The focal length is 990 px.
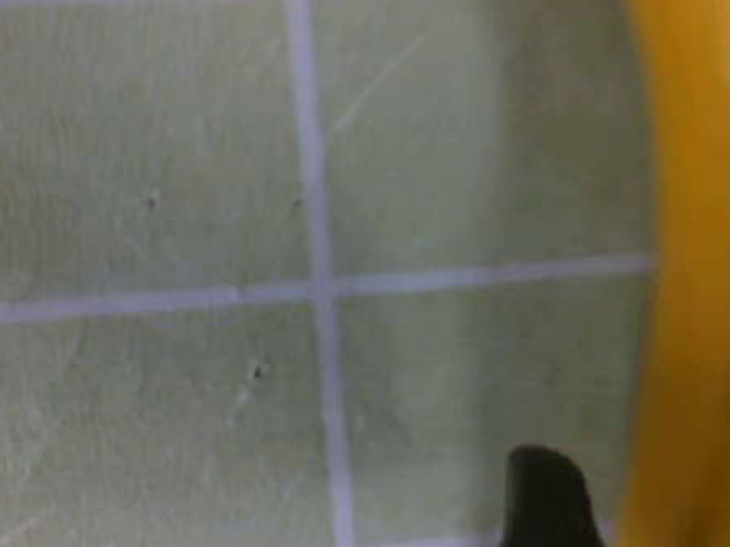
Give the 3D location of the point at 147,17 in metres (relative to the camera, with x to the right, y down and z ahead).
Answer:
(-0.027, -0.031, 0.126)

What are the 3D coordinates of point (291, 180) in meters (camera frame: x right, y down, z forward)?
(-0.010, -0.012, 0.130)

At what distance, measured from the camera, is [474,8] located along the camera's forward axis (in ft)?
0.42

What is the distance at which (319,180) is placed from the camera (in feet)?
0.43

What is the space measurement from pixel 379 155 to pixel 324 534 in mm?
53

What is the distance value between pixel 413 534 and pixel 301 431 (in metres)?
0.02

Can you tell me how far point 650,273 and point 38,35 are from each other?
8.5cm

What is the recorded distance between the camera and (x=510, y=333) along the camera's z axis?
0.446 ft

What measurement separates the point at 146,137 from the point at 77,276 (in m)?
0.02

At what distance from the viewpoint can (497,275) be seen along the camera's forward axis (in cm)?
13.5

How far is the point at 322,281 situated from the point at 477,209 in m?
0.02

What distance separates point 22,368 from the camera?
13.0cm

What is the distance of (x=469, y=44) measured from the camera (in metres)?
0.13

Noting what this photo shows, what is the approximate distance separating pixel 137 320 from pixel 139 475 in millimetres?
21

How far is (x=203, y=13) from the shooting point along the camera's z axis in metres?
0.13

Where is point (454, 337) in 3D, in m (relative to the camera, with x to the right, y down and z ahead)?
(0.012, 0.009, 0.135)

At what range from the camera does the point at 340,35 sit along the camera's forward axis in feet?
0.42

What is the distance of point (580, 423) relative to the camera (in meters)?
0.14
